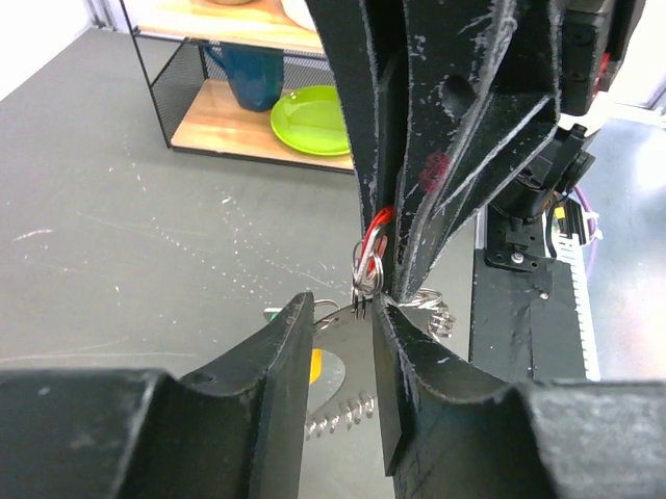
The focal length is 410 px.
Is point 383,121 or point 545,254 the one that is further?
point 545,254

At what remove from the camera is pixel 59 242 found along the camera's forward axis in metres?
0.458

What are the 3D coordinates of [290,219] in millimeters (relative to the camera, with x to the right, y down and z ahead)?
(-58, -37, 497)

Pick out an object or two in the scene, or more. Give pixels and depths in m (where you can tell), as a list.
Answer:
- wire ring (364, 284)
- green plate (312, 121): 0.575 m
- blue mug (248, 75): 0.539 m

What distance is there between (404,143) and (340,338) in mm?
83

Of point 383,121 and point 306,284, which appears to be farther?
point 306,284

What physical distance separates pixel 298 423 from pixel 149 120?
60.4 centimetres

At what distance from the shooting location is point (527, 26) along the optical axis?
85 mm

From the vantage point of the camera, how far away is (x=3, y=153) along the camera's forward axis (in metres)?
0.534

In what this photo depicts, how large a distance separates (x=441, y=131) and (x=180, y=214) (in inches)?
17.89

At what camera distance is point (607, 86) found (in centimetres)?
11.8

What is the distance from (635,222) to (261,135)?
20.16 inches

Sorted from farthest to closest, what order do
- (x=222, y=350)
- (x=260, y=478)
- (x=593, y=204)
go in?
(x=593, y=204) > (x=222, y=350) > (x=260, y=478)

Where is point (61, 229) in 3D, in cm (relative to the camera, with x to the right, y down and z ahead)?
(-32.2, -2.4, 46.9)

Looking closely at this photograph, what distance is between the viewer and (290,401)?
89mm

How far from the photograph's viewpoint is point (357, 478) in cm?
34.1

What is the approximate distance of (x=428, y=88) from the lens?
8.7 cm

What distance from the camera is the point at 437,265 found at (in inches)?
18.55
